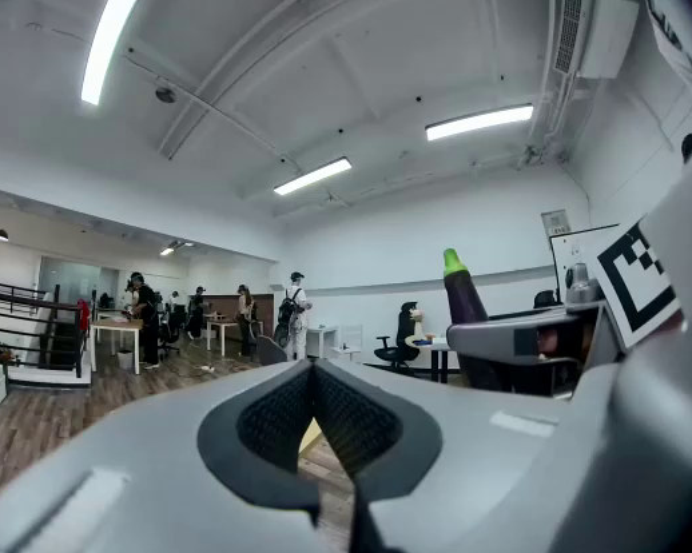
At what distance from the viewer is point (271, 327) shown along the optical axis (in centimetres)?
492.6

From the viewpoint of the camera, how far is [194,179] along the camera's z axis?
8.982ft

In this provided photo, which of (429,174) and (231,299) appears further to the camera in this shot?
(231,299)

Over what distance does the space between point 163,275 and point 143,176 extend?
4501 millimetres

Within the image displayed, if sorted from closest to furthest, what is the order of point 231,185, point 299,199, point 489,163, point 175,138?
point 175,138
point 489,163
point 231,185
point 299,199

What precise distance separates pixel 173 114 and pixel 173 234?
184.3 centimetres

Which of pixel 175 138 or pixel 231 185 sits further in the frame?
pixel 231 185

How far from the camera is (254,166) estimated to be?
3.063 m

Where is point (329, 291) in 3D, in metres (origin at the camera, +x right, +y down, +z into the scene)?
(-0.347, 0.326, 4.239)

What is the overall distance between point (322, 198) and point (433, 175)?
7.115 ft

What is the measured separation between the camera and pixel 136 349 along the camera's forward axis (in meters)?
2.034

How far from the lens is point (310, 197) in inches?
158.76

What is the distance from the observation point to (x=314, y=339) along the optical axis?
428.1 centimetres

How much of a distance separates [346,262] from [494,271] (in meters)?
2.638

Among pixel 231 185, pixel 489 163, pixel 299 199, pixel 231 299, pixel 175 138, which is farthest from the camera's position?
pixel 231 299

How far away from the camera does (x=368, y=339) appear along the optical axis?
3.814 metres

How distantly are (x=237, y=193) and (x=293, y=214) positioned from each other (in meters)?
1.365

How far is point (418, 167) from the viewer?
3103 millimetres

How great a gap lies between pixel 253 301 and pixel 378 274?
9.817ft

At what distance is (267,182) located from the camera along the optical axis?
134.15 inches

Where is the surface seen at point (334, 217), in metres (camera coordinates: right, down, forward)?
(-0.229, -1.287, 4.243)

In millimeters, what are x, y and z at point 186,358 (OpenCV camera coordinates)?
(-3316, 1844, 3358)
